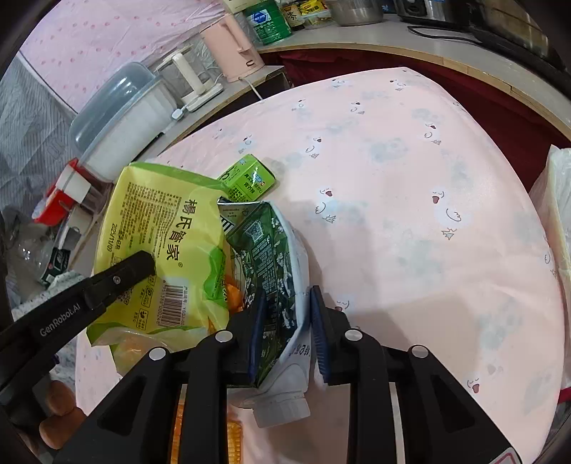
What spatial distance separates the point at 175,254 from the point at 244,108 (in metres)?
0.324

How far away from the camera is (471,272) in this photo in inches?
3.93

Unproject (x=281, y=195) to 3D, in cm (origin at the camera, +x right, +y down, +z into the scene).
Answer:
(-0.5, -4.0, 19.5)

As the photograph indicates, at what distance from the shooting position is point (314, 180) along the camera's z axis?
18.8 cm

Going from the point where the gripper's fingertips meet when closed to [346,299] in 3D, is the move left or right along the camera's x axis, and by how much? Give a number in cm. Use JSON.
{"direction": "right", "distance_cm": 3.6}

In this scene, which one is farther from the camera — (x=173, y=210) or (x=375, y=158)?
(x=375, y=158)

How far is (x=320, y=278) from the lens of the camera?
144mm

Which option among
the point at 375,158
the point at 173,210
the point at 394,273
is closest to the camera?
the point at 394,273

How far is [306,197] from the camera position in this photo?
182 mm

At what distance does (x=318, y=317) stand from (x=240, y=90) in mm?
639

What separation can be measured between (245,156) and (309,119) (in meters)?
0.102

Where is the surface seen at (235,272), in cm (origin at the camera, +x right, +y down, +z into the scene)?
(-3.6, 2.3, 15.0)

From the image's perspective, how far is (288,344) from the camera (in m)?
0.096

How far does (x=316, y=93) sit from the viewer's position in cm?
27.1

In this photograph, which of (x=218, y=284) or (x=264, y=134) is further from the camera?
(x=264, y=134)

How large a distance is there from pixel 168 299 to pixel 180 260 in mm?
29

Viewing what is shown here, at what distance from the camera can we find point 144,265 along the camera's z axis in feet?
0.424

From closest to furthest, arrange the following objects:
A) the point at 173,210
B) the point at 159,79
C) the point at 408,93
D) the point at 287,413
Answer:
the point at 287,413
the point at 173,210
the point at 408,93
the point at 159,79

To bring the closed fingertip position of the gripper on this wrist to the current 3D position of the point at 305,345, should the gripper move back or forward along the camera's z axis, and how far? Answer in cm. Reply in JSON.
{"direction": "back", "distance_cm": 2.7}

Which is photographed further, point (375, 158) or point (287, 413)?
point (375, 158)

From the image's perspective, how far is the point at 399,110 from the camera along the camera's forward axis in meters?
0.189

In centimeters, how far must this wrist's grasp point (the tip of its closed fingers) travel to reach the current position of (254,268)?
2.9

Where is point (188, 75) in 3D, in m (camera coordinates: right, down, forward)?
(-0.299, -0.498, 0.484)

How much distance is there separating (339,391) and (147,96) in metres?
0.783

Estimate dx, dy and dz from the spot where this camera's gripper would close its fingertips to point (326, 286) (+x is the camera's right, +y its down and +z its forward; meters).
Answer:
(0.024, -0.006, 0.010)

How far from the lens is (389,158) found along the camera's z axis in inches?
6.55

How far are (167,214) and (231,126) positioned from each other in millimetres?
241
